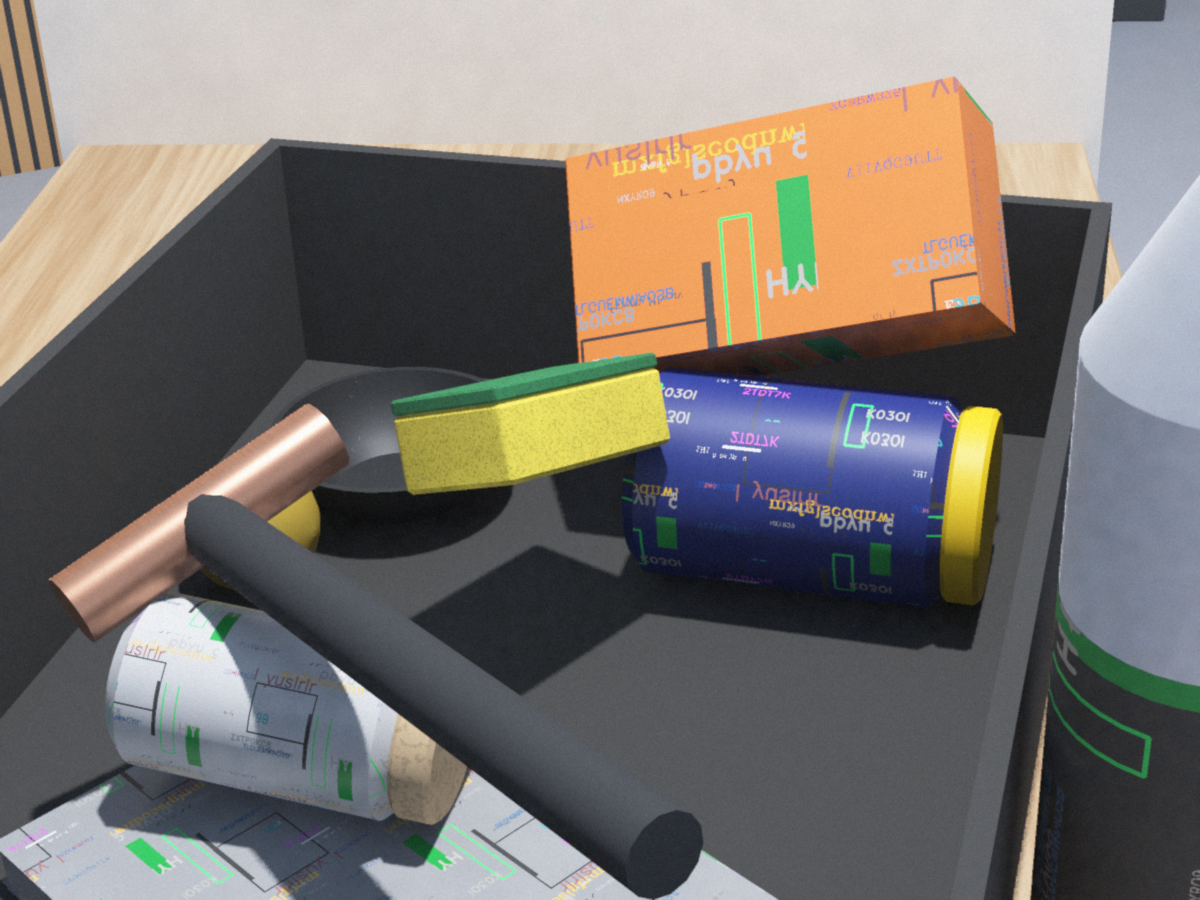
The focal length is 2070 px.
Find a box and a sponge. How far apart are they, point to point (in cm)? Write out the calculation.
Box: at (795, 237), depth ≈ 83.4 cm
Sponge: at (530, 424), depth ≈ 75.8 cm
Difference across the image ≈ 12.9 cm
Depth difference = 83.4 - 75.8 = 7.6 cm
Distance = √(difference across the image² + depth difference²) = √(12.9² + 7.6²) = 15.0 cm
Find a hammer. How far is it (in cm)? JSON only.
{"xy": [380, 650], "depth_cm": 61.7}
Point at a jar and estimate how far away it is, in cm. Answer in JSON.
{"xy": [266, 715], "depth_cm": 69.1}
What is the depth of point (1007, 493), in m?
0.923
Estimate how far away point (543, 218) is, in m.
0.979
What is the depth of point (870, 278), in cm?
81.8
